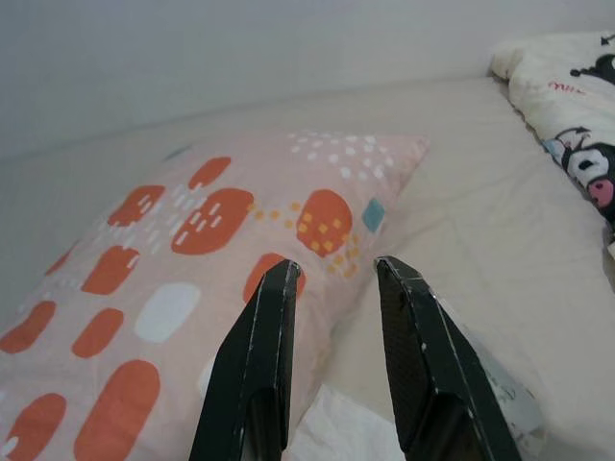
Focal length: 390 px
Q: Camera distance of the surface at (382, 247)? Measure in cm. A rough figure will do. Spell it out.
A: fifty-three centimetres
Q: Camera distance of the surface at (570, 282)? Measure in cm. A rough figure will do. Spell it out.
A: forty-nine centimetres
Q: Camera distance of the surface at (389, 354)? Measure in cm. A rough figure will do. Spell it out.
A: ten centimetres
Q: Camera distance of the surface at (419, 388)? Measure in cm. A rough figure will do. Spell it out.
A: seven centimetres
